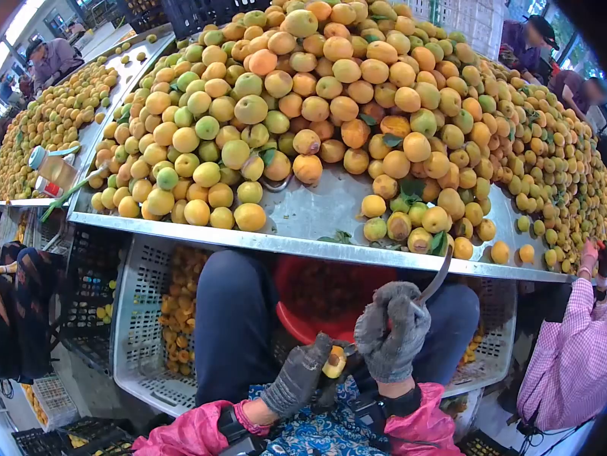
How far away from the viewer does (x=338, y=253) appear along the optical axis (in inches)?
13.69

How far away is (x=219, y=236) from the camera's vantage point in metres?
0.36

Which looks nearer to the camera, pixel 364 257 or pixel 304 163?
pixel 364 257

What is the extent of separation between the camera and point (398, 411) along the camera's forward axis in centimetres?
22.2

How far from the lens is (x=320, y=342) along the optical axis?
0.27 meters

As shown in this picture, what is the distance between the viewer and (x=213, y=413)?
22.6 centimetres

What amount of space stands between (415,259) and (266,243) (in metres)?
0.24

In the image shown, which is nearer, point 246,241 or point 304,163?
point 246,241

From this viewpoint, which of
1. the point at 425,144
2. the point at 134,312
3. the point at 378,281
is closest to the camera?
the point at 425,144

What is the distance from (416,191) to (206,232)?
0.39 metres

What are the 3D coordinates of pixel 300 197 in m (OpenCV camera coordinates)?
(-0.006, -0.056, 0.433)

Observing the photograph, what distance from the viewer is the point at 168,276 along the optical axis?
2.474 feet

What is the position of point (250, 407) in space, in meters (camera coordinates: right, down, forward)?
(-0.068, 0.238, 0.238)

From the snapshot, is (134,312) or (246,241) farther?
(134,312)

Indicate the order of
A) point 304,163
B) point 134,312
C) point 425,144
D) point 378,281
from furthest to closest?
1. point 378,281
2. point 134,312
3. point 304,163
4. point 425,144

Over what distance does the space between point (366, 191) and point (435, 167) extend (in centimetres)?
14.5

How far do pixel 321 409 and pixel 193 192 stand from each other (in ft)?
1.43

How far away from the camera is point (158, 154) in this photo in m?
0.39

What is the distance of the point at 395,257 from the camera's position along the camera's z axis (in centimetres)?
34.5

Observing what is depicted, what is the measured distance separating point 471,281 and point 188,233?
0.94 meters

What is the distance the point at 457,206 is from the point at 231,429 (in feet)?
1.67

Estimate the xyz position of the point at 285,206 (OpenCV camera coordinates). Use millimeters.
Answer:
(-32, -40, 427)

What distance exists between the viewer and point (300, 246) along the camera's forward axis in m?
0.35
